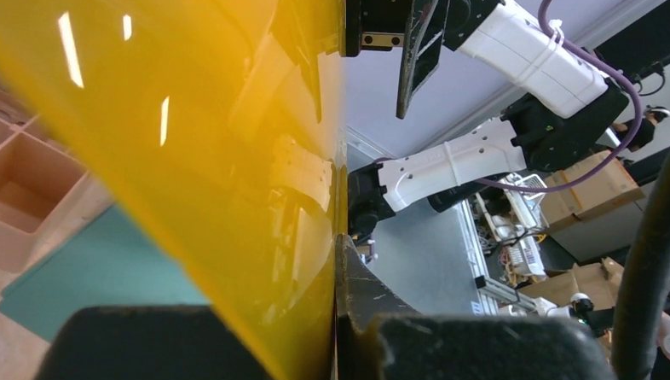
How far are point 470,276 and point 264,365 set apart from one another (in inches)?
38.17

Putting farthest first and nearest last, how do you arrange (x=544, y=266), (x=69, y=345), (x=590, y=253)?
(x=590, y=253) → (x=544, y=266) → (x=69, y=345)

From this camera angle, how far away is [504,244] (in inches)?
118.26

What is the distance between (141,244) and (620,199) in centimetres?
392.5

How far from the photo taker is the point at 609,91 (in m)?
0.40

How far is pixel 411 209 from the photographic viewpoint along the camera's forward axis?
88.9cm

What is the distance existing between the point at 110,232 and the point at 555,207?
400.3 cm

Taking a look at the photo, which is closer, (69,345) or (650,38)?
(69,345)

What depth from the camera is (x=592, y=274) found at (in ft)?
8.18

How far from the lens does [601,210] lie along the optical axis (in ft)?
11.17

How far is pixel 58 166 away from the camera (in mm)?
343

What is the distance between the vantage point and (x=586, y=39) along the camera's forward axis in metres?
0.71

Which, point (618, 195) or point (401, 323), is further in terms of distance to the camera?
point (618, 195)

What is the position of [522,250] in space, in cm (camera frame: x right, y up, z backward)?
(157.1, -50.9, -308.8)

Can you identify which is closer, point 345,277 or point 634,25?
point 345,277

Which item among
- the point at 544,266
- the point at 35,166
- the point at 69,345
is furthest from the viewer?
the point at 544,266

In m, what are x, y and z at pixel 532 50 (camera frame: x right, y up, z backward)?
(0.196, 0.138, -0.366)

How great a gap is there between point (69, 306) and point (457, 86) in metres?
0.77

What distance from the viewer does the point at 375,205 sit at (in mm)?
549

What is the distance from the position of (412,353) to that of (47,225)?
0.37 m

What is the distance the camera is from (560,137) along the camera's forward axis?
0.43 metres

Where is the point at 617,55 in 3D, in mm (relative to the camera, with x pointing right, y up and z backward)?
(580, 275, -757)

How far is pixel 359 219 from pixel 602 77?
0.34m
